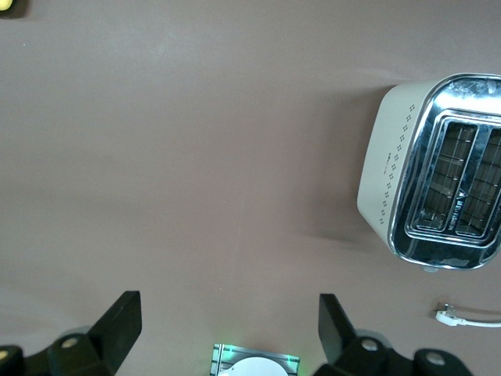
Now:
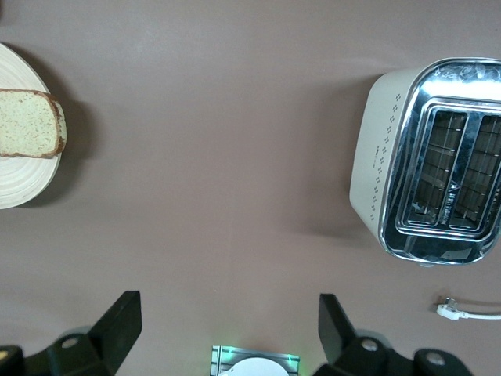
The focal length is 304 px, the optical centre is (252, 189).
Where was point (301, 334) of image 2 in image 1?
[302, 336]
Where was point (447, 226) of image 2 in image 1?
[453, 232]
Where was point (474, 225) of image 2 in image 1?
[479, 233]
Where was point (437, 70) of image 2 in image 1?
[451, 84]
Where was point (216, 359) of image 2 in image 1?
[217, 358]
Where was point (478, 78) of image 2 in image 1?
[489, 93]
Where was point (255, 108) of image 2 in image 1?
[270, 112]
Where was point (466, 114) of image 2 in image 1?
[477, 127]
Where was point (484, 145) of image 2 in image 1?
[490, 156]
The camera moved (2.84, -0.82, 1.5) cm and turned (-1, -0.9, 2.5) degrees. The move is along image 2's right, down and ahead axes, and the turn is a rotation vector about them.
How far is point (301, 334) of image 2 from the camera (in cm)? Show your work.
Same point in image 1: (302, 336)
Lens distortion: small
Without the rotation = (302, 336) rotated by (1, 0.9, -2.5) degrees = (313, 328)
Disparity in x = 313 - 301 = 12 px
Pixels from centre = 313 - 252 = 61 px
Depth = (focal length * move right - pixels from centre * move ahead) / disparity = (304 * 2.84 - 61 * 1.5) / 12 = (863.36 - 91.5) / 12 = 771.86 / 12 = 64.3 cm
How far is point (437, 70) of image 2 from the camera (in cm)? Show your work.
Same point in image 1: (451, 84)
Lens distortion: small
Without the rotation = (451, 84) rotated by (1, 0.9, -2.5) degrees = (454, 68)
Disparity in x = 454 - 437 = 17 px
Pixels from centre = 454 - 252 = 202 px
Depth = (focal length * move right - pixels from centre * move ahead) / disparity = (304 * 2.84 - 202 * 1.5) / 17 = (863.36 - 303) / 17 = 560.36 / 17 = 33.0 cm
